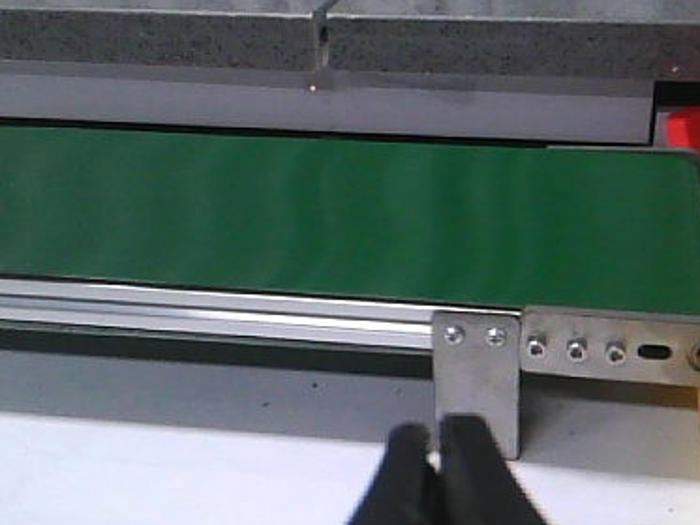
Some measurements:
> Judging by depth only, is pixel (498, 392) nearer to the viewer than pixel (498, 164)? (Y/N)
Y
> Camera distance of pixel (441, 139), in mm? Write numbers in words.
Six hundred fifty-seven millimetres
> Would pixel (425, 150) be farther from the viewpoint than pixel (261, 6)? (Y/N)
N
> How much distance separates the camera from pixel (321, 212), in mm? Write numbers in words.
Four hundred sixteen millimetres
> Depth reading at pixel (318, 362), in mm? Write numbers in words.
Four hundred thirty-six millimetres
